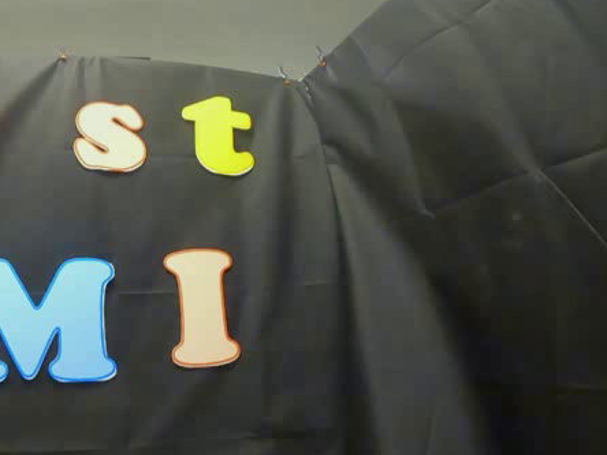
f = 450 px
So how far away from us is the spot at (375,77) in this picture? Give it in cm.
127 cm
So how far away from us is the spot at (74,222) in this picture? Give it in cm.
90 cm
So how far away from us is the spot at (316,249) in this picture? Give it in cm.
122 cm
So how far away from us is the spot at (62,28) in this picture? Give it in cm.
231 cm
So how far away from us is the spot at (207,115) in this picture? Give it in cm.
126 cm
